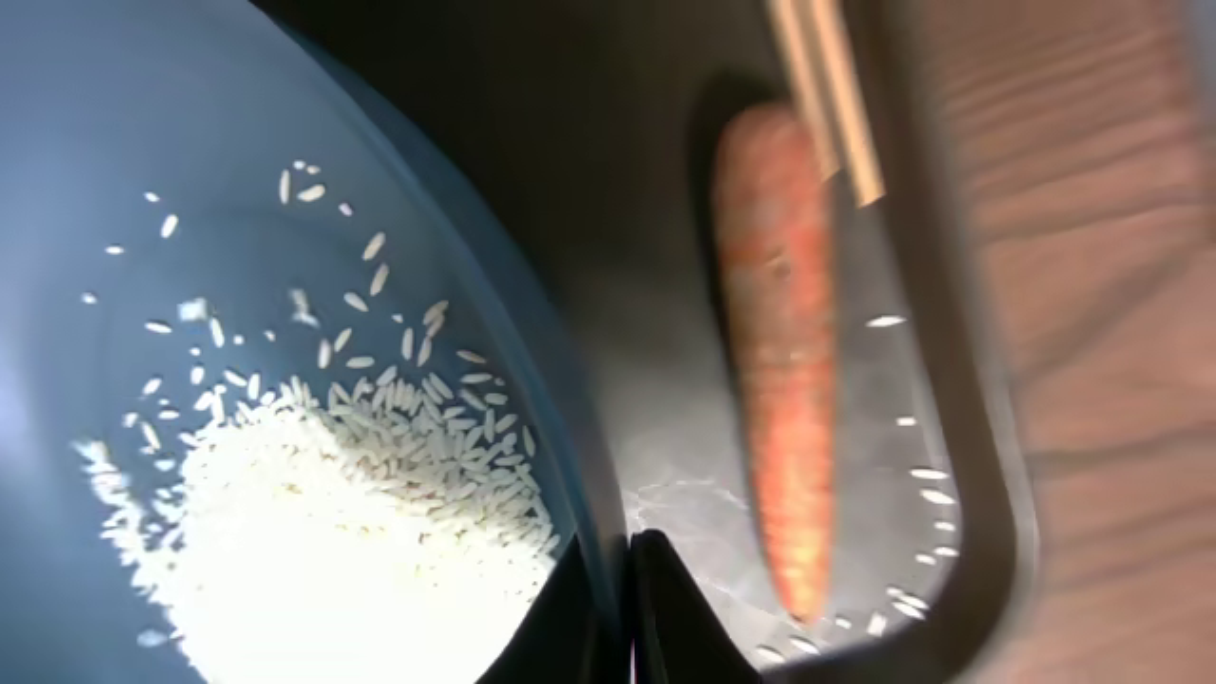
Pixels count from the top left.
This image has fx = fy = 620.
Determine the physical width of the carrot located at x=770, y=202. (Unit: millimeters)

Maybe 22 millimeters.

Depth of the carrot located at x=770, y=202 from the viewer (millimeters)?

Around 138 millimeters.

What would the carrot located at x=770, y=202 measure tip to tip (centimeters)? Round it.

Around 13 centimeters long.

